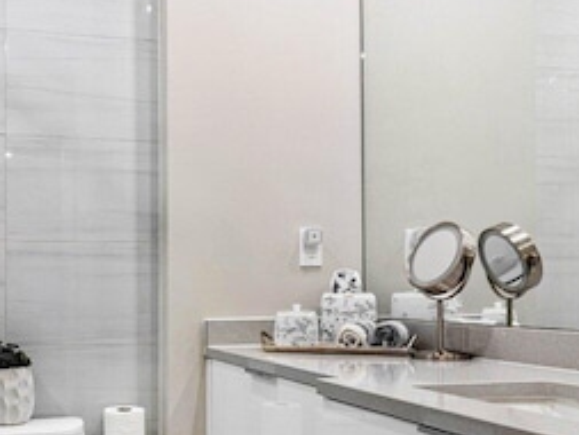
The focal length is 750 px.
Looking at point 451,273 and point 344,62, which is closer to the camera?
point 451,273

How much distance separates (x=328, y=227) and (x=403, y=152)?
1.03 ft

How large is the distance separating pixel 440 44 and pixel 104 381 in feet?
4.51

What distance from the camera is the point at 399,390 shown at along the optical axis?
1.40 meters

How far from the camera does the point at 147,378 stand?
7.34ft

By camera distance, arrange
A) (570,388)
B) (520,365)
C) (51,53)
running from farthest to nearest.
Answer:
(51,53)
(520,365)
(570,388)

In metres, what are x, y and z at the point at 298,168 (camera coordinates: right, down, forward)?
(0.02, -0.15, 2.42)

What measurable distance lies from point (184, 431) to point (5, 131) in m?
1.04

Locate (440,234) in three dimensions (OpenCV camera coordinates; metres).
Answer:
(0.36, 0.05, 2.00)

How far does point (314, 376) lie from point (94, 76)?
3.92 ft

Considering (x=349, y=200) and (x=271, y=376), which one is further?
(x=349, y=200)

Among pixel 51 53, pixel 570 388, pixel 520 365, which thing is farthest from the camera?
pixel 51 53

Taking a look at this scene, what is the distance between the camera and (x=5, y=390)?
191 centimetres

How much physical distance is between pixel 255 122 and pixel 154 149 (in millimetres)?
317

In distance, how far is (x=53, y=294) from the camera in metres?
2.14

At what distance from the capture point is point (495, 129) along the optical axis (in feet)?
6.97

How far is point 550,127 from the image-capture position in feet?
6.33

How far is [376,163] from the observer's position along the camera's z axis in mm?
2471

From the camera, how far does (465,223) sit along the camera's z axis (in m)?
2.19

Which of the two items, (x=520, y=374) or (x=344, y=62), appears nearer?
(x=520, y=374)

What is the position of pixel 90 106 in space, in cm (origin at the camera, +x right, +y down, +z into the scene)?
(-60, -34, 225)

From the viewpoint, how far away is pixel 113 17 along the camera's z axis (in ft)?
7.59

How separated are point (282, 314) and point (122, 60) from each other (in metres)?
0.91
